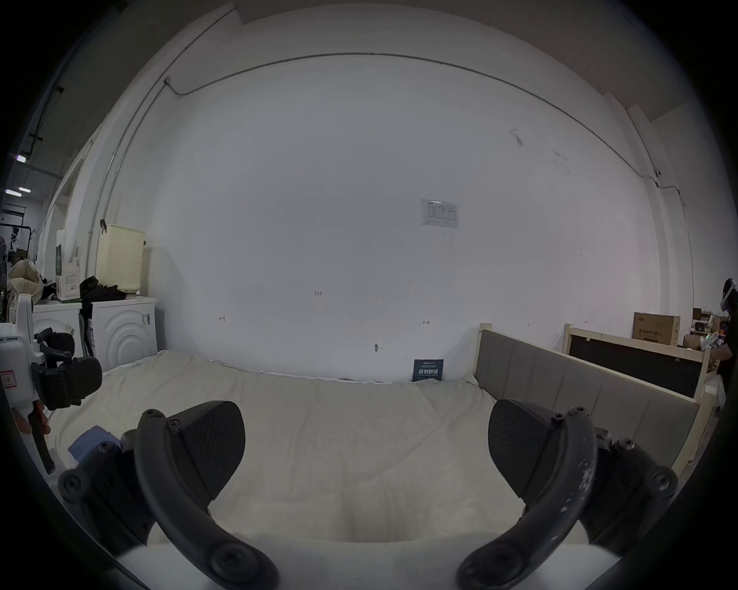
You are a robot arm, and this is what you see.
Answer this for the image: the spot at pixel (209, 256) closer to the camera than the spot at pixel (409, 390)? Write 1 for yes and 0 for no.
0
Answer this for the image: the spot at pixel (249, 432) closer to the camera than the spot at pixel (433, 141)? Write 1 for yes and 0 for no.
1
So how far away from us is the spot at pixel (197, 183) in this picture?
Approx. 117.1 cm.
Depth estimate for the spot at pixel (273, 340), please.
Approx. 119.5 cm.
Quick one: depth of the spot at pixel (487, 330)?
Approx. 106.3 cm.
Using depth, how far is the spot at pixel (197, 183) from the spot at pixel (249, 432)?
Approx. 170.8 cm.
If I drew a straight line from the spot at pixel (487, 330) to the spot at pixel (433, 141), how long would it be?
Approx. 123.8 cm.
